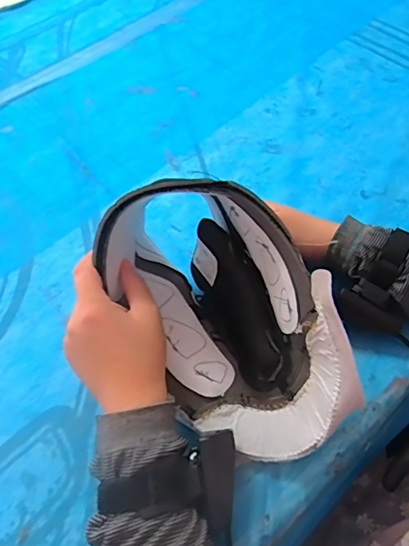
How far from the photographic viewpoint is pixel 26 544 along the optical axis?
445mm

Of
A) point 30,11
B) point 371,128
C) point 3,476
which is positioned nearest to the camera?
point 3,476

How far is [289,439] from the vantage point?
1.363 feet

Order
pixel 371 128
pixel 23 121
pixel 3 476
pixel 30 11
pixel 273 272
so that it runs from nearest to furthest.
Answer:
1. pixel 273 272
2. pixel 3 476
3. pixel 371 128
4. pixel 23 121
5. pixel 30 11

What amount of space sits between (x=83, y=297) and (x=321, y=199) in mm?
320

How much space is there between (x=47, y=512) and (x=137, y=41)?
727 mm

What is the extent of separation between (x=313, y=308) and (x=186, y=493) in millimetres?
172

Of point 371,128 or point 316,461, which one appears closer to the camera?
point 316,461

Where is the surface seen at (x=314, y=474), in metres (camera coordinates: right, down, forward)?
(0.098, 0.177, 0.420)

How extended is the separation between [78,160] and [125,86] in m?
0.173

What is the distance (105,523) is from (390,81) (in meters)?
0.674

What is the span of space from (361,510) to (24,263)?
1.646 ft

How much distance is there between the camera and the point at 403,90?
673mm

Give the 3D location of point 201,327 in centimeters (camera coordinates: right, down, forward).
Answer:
(0.0, 5.1, 46.9)

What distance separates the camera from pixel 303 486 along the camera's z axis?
0.418 meters

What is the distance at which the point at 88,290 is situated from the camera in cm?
40.4

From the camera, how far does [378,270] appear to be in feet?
1.470

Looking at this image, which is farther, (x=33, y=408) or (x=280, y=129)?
(x=280, y=129)

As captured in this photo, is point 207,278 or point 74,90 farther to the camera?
point 74,90

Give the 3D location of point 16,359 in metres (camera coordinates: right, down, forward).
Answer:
(-0.192, 0.088, 0.541)

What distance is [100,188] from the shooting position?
64.7 centimetres

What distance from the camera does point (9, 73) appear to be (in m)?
0.837

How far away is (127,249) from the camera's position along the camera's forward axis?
47.2 centimetres
